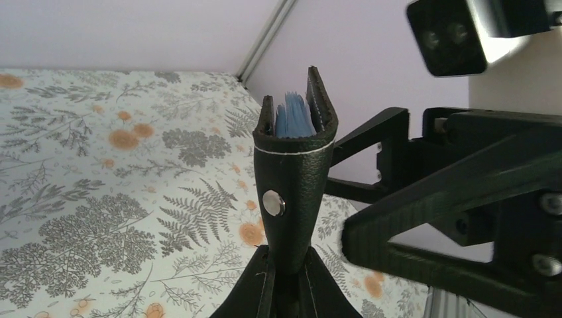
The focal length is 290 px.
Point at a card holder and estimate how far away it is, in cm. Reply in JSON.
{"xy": [291, 159], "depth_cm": 6.4}
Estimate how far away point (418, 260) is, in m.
0.097
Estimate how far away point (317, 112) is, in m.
0.082
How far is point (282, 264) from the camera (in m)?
0.078
